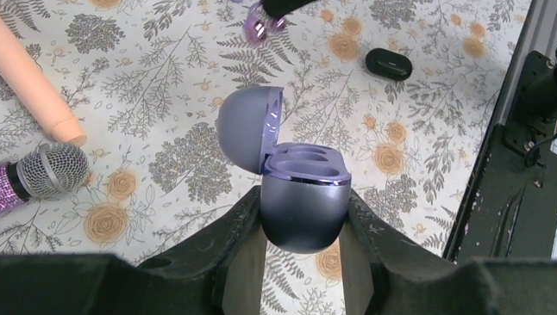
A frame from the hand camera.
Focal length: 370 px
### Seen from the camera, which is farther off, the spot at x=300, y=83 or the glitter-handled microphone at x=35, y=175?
the spot at x=300, y=83

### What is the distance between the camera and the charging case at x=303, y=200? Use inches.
The camera is 4.1 inches from the charging case at x=303, y=200.

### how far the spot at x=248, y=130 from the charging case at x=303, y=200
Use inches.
~1.0 inches

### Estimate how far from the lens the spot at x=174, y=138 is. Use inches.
The camera is 16.8 inches from the spot at x=174, y=138.

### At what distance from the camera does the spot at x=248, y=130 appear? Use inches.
Roughly 4.2 inches from the viewpoint.

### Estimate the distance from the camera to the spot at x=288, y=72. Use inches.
19.0 inches from the camera.

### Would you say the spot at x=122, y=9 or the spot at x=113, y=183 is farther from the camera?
The spot at x=122, y=9 is the farther one.

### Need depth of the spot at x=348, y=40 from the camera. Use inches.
Roughly 20.3 inches.

